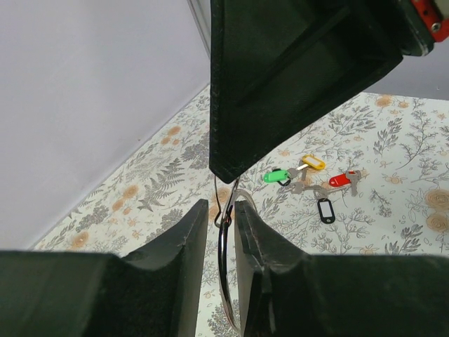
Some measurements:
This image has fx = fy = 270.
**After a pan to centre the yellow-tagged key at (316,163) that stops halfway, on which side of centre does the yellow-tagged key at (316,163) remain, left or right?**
right

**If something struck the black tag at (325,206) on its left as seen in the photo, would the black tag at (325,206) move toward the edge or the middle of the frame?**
the edge

